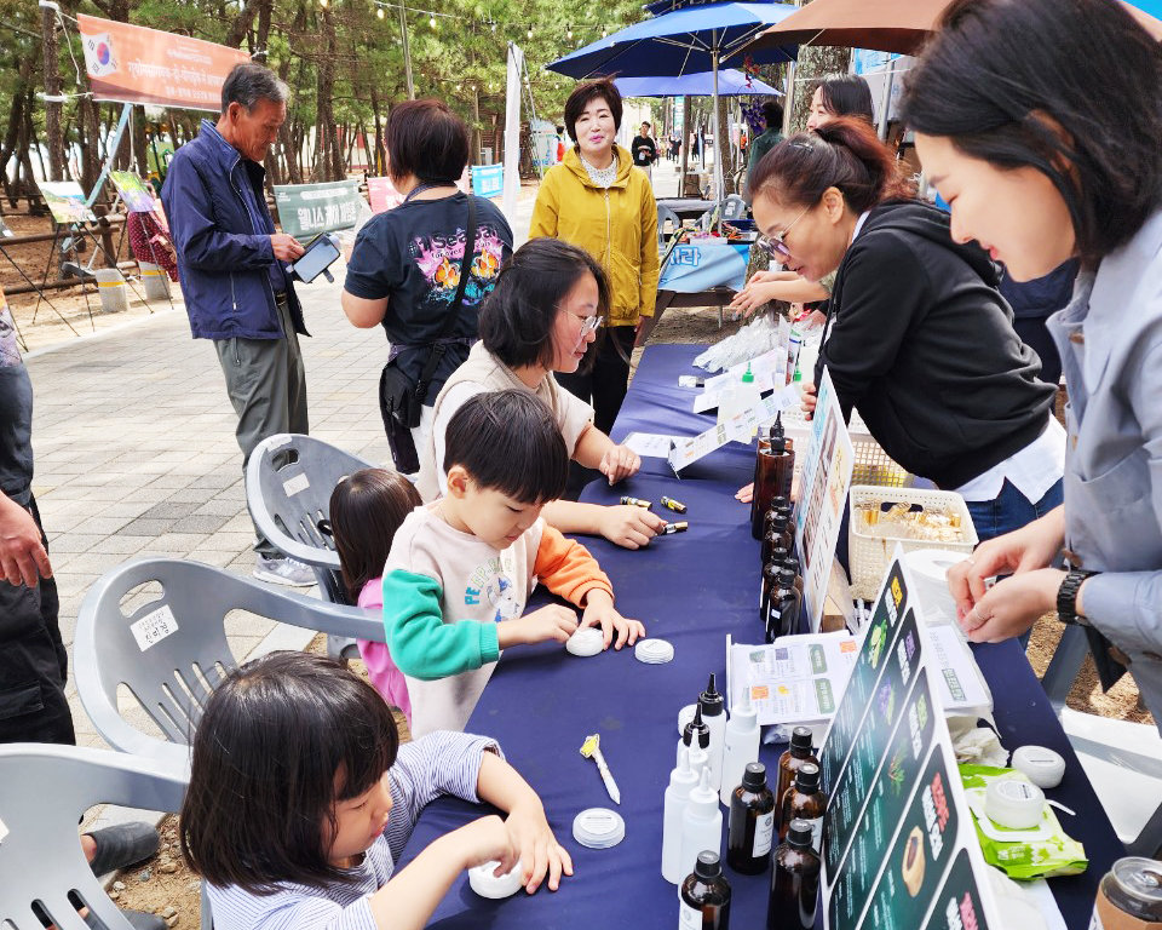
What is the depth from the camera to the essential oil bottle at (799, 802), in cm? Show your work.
Edges: (803, 762), (819, 853)
Actual size across the line of sight ~ 12.0 cm
Size in pixels = sqrt((819 - 803)**2 + (853 - 762)**2) = 92 px
Focal length ~ 820 px
Depth = focal length * actual size / size in pixels = 820 * 12.0 / 92 = 107.0 cm
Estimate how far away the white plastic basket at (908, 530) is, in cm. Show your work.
Edges: (847, 541), (978, 541)
Actual size across the line of sight ~ 28.2 cm
Size in pixels = 978 - 847 = 131 px
Depth = focal length * actual size / size in pixels = 820 * 28.2 / 131 = 176.5 cm
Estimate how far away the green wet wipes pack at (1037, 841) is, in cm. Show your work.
Edges: (962, 763), (1054, 877)
Actual size across the line of sight ~ 18.9 cm
Size in pixels = sqrt((1054 - 962)**2 + (877 - 763)**2) = 146 px
Depth = focal length * actual size / size in pixels = 820 * 18.9 / 146 = 106.2 cm
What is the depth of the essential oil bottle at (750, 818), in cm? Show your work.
Edges: (754, 762), (747, 875)
Actual size across the line of sight ~ 15.5 cm
Size in pixels = sqrt((754 - 747)**2 + (875 - 762)**2) = 113 px
Depth = focal length * actual size / size in pixels = 820 * 15.5 / 113 = 112.5 cm
